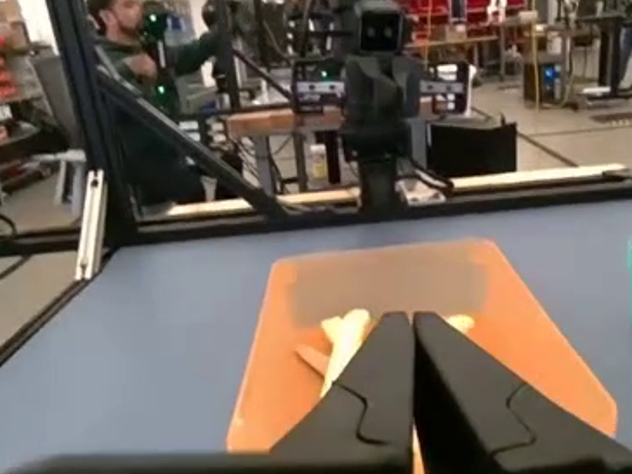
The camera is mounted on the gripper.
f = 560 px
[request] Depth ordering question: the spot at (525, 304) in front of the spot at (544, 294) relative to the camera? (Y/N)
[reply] Y
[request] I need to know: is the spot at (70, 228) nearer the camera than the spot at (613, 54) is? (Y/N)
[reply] Y
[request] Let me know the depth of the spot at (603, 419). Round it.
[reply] By my estimate, the spot at (603, 419) is 25 cm from the camera.
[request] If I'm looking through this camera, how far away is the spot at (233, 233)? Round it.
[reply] The spot at (233, 233) sits 77 cm from the camera.
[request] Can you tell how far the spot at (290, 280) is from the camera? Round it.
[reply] The spot at (290, 280) appears at a camera distance of 48 cm.
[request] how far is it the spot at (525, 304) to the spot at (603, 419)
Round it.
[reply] As the crow flies, the spot at (525, 304) to the spot at (603, 419) is 13 cm.
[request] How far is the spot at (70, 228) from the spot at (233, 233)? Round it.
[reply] The 3D distance between the spot at (70, 228) and the spot at (233, 233) comes to 24 cm.
